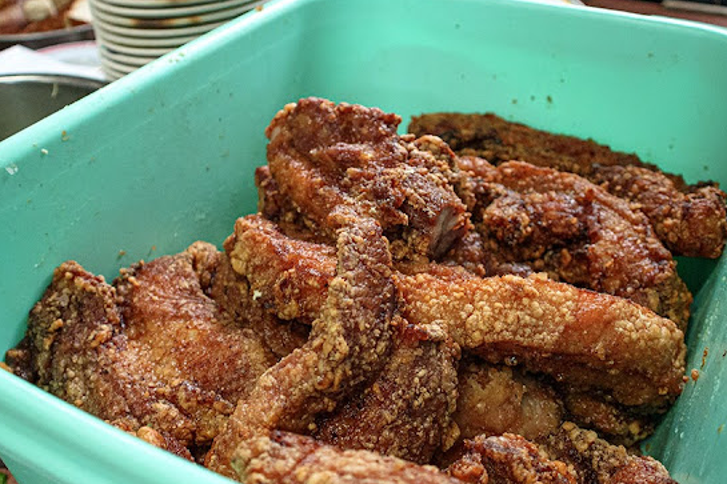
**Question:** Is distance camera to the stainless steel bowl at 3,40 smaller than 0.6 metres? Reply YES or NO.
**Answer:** NO.

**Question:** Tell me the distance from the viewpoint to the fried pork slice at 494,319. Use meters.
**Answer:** About 0.413 metres.

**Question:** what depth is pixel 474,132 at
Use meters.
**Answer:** About 0.572 metres.

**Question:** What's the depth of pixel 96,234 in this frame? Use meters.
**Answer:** About 0.485 metres.

